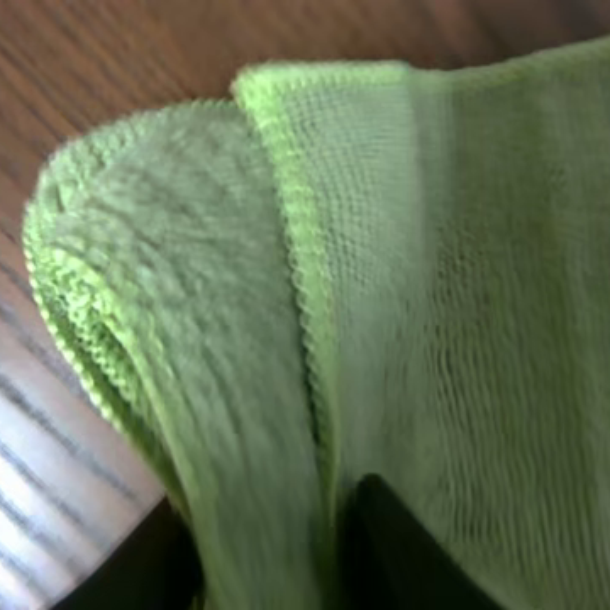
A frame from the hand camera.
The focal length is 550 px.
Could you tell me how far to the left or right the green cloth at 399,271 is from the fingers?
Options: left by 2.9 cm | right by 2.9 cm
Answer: right by 2.9 cm
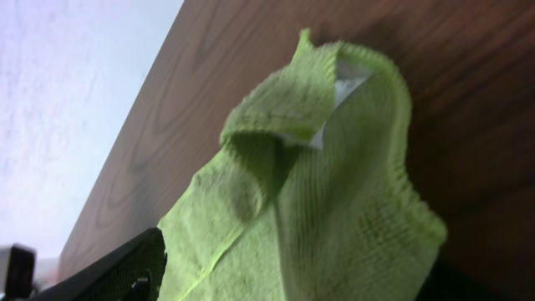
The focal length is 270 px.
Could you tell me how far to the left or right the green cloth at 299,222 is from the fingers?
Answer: right by 1.4 cm
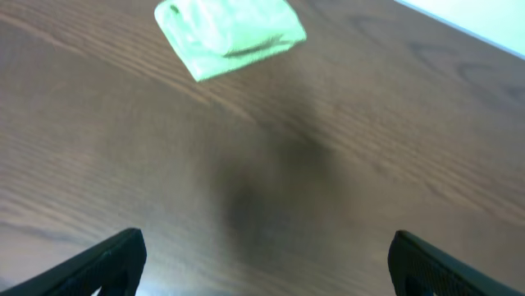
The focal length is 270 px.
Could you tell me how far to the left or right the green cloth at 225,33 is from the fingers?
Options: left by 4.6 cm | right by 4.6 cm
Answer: left by 4.6 cm
